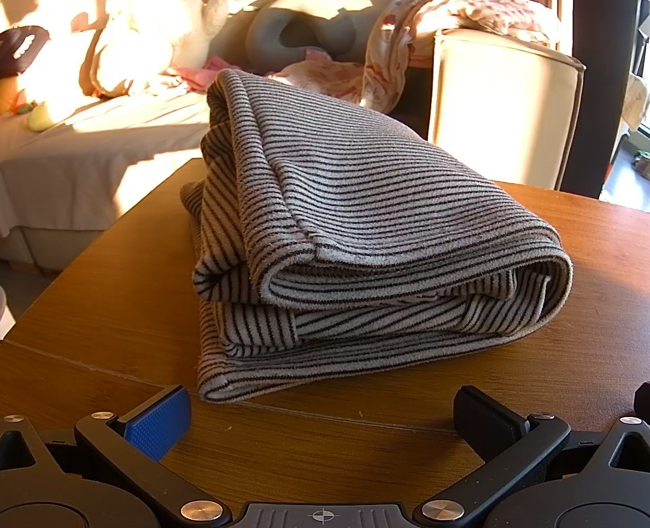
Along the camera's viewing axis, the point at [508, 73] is 535 mm out.
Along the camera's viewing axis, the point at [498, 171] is 628 mm out.
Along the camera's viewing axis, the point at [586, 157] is 1024 mm out.
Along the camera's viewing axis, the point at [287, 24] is 1056 mm out.
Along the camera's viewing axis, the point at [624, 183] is 2005 mm out.
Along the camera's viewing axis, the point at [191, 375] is 166 mm out.
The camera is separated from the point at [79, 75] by 1259 mm.
